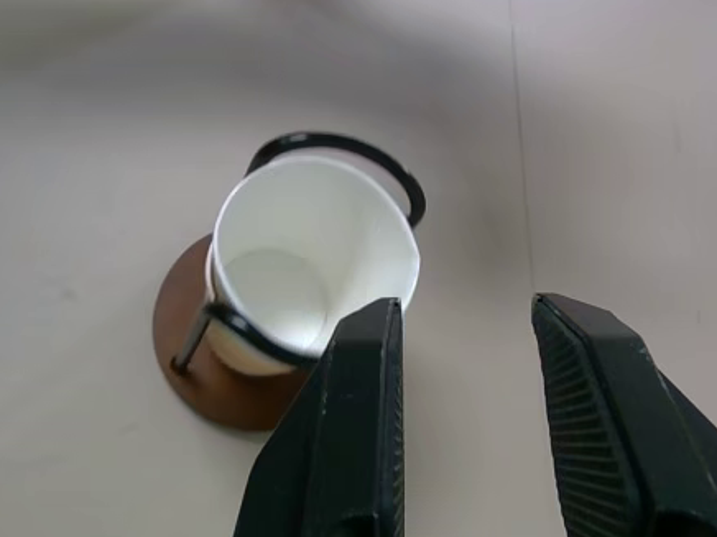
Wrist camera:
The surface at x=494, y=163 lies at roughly 44.5 cm from the camera.
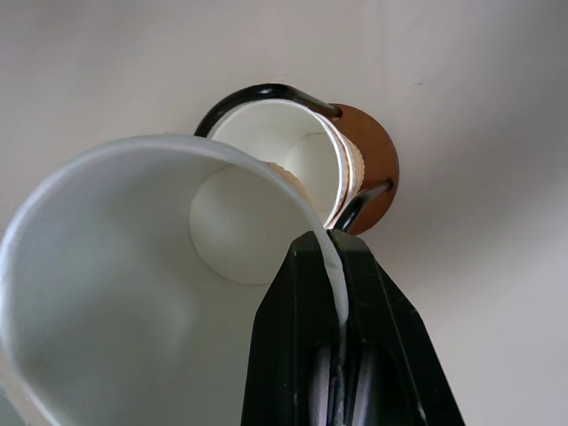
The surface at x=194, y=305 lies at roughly 12.8 cm from the camera.
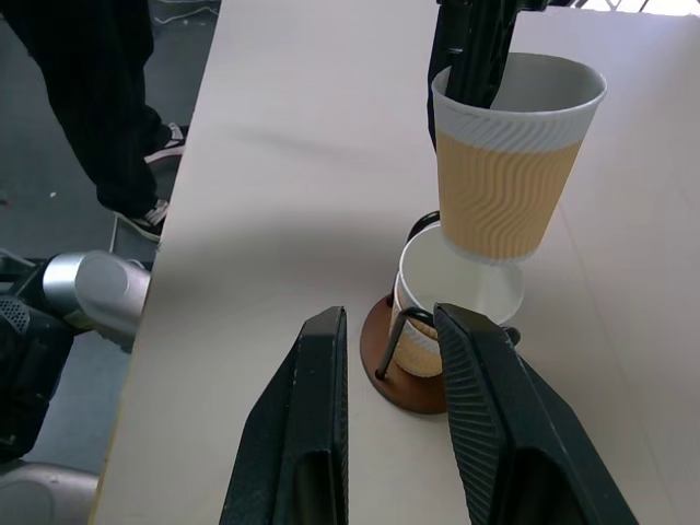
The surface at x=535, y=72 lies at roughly 20.3 cm from the camera.
